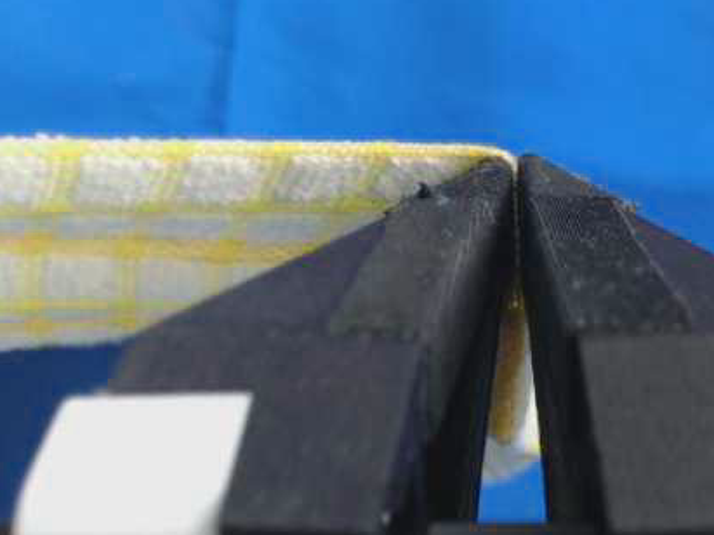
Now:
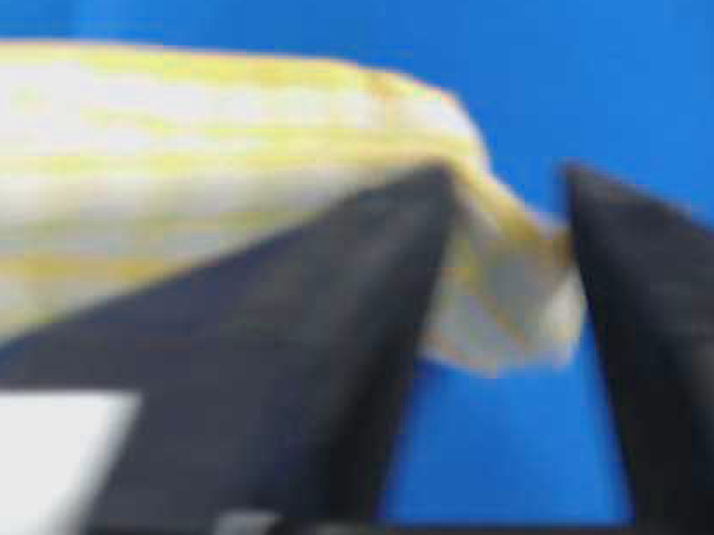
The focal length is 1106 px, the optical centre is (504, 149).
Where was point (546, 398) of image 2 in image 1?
out of view
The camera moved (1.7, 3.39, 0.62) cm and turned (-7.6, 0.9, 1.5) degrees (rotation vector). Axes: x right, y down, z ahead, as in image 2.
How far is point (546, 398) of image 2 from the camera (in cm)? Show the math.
Same point in image 1: out of view, so can't triangulate
Depth by eye ≈ 23.9 cm
